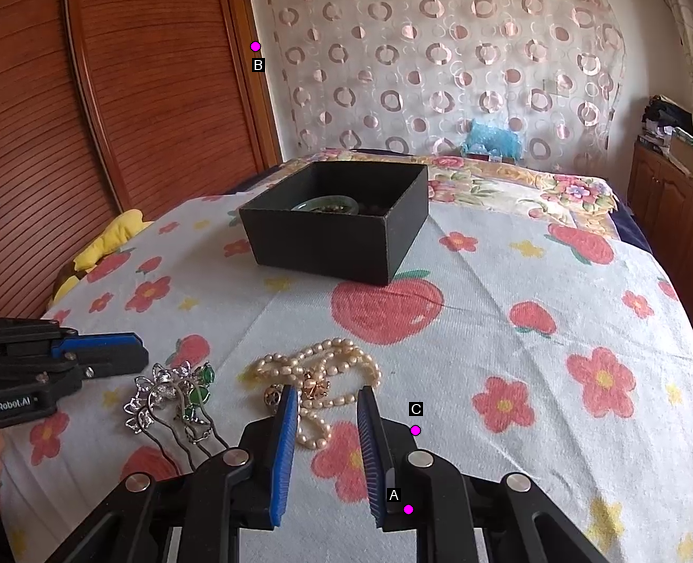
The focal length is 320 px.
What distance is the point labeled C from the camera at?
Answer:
approximately 147 mm
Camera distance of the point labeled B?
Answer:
approximately 1792 mm
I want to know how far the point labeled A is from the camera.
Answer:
approximately 62 mm
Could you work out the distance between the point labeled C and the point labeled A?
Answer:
approximately 89 mm
